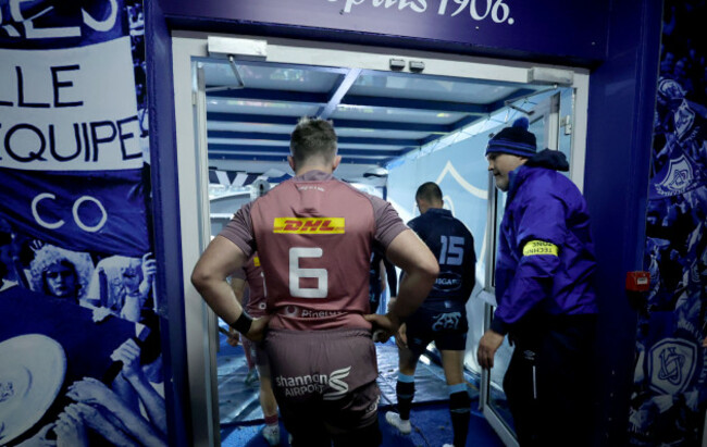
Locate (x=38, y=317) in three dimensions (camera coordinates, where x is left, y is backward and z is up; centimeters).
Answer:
(142, -147, -42)

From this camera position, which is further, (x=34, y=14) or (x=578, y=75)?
(x=578, y=75)

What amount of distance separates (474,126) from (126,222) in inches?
158

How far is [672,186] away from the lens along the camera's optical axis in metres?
1.95

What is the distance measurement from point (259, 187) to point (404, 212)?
3326 millimetres

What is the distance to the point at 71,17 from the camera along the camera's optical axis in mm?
1427

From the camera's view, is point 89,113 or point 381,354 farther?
point 381,354

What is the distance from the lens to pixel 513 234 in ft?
6.02

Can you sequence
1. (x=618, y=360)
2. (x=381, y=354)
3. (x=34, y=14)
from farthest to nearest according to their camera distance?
1. (x=381, y=354)
2. (x=618, y=360)
3. (x=34, y=14)

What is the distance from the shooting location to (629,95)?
6.17 ft

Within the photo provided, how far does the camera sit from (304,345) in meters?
1.34

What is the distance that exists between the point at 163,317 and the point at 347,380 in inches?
37.0

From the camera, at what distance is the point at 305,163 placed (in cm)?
151

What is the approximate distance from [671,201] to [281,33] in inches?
97.1

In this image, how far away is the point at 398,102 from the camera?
11.9 feet

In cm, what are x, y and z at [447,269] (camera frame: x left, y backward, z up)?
(-77, -269, -38)

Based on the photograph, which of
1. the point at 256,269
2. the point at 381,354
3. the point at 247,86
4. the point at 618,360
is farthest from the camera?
the point at 381,354

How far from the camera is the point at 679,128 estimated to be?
1944mm

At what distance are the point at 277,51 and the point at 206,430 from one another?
213 cm

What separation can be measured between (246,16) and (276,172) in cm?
520

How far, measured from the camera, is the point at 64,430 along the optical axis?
1526 millimetres

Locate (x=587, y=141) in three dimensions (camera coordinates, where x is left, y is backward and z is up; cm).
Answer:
(-153, -213, 53)

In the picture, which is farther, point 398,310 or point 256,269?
point 256,269
